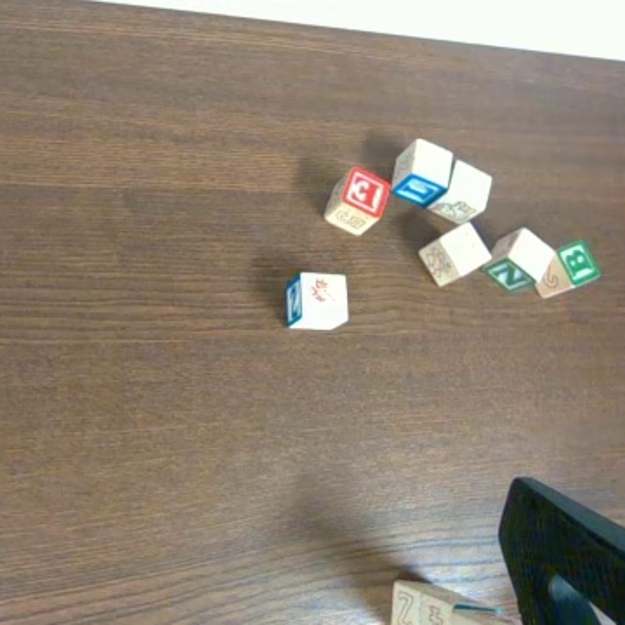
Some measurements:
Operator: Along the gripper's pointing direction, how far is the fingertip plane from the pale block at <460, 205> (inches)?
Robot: 13.1
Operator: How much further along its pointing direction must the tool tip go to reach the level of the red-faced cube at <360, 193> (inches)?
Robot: 12.2
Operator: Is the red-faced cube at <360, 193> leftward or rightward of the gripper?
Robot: right
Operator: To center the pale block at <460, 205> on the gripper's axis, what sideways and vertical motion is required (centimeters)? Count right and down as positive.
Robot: [16.9, 3.7]
